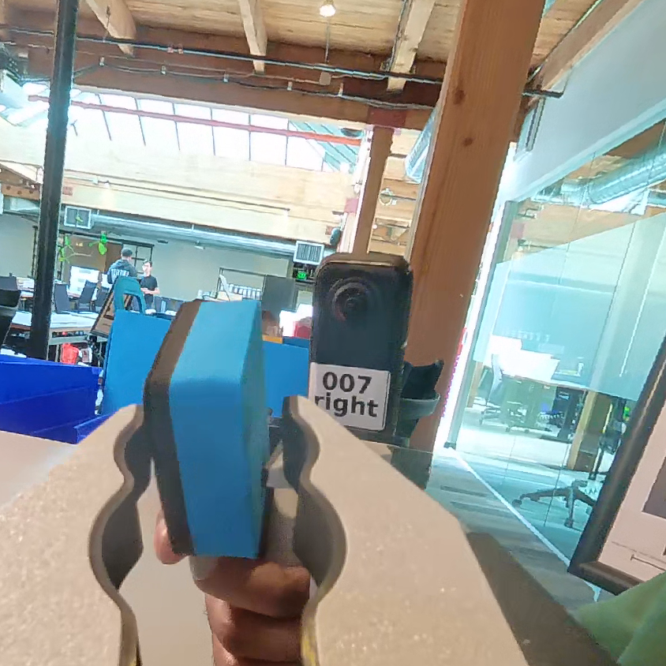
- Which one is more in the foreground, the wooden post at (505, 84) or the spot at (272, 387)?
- Pretty sure it's the spot at (272, 387).
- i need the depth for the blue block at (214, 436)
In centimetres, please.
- Looks like 13.3 centimetres.
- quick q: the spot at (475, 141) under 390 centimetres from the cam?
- yes
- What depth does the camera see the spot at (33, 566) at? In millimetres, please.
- The depth is 77 millimetres.
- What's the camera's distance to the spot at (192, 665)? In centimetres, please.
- About 29.1 centimetres from the camera.
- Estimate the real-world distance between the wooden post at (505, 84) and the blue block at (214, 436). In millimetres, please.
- Looks like 1857 millimetres.
